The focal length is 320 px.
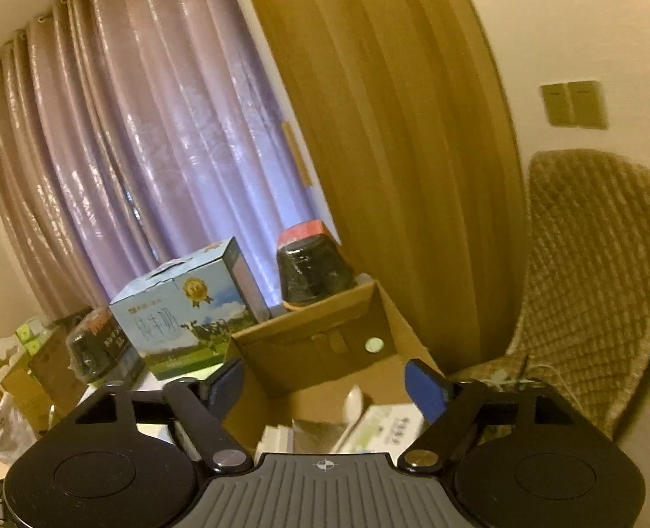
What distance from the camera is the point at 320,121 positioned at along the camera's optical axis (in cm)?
63.9

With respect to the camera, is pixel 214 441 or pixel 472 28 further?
pixel 472 28

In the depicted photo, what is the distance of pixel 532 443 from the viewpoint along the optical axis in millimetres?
52

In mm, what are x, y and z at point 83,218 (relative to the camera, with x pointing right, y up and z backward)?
(-1280, 264, -1382)

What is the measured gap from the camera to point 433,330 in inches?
33.65

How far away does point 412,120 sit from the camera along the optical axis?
2.143 feet

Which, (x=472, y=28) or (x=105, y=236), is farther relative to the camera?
(x=105, y=236)

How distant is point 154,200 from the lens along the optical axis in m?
1.428

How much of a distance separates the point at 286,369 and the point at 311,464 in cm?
42.0

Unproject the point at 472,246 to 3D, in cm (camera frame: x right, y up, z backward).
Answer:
(37.5, 4.8, -77.6)

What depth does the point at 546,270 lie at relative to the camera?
0.630m

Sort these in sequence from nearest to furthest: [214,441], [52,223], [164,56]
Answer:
[214,441], [164,56], [52,223]

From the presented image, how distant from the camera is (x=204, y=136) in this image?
135.7 centimetres

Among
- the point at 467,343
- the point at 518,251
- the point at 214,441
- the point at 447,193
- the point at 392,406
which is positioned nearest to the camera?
the point at 214,441

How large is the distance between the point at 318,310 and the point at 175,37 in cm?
155.0

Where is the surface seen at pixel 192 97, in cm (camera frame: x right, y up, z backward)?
(-60.6, 78.2, -129.0)

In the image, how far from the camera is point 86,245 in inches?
56.13

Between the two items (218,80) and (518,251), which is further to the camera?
(218,80)

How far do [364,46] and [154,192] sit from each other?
122.5 cm

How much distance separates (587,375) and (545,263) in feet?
0.904

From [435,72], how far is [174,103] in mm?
1210

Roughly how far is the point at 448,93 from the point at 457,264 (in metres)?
0.422

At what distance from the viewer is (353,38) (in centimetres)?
57.7
